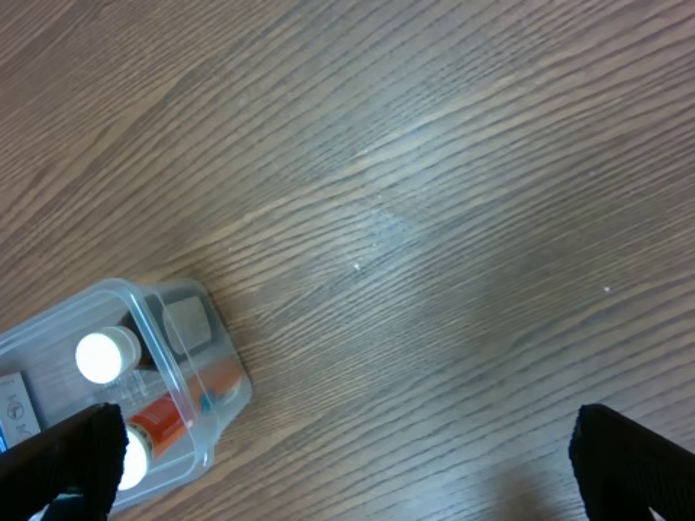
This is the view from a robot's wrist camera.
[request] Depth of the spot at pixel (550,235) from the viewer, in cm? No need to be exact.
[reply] About 32 centimetres
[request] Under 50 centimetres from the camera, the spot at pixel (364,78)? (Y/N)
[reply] Y
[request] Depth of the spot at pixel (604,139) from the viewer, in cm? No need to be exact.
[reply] About 31 centimetres
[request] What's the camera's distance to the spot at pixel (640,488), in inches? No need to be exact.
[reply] About 3 inches
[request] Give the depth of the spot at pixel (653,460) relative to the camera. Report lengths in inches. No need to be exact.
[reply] About 3 inches
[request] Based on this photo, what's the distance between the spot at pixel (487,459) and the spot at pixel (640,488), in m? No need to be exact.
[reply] About 0.30 metres
